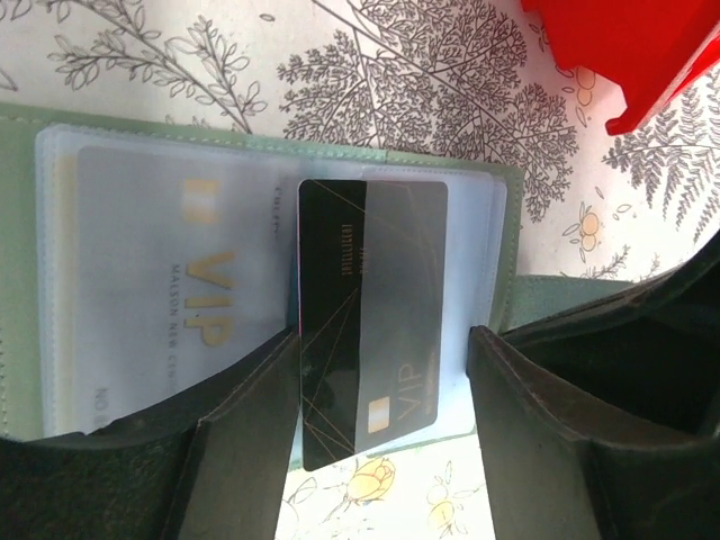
1. Suppose a toy car drives from the whitish VIP card at (x=163, y=258) straight to the photo's right side. Does it have to cross the middle of the photo?
(a) yes (b) no
(a)
2. Were the dark grey card at (x=371, y=304) and the whitish VIP card at (x=163, y=258) swapped, would the camera then see the dark grey card at (x=371, y=304) to the right or left of the whitish VIP card at (x=163, y=258)?
(a) right (b) left
(b)
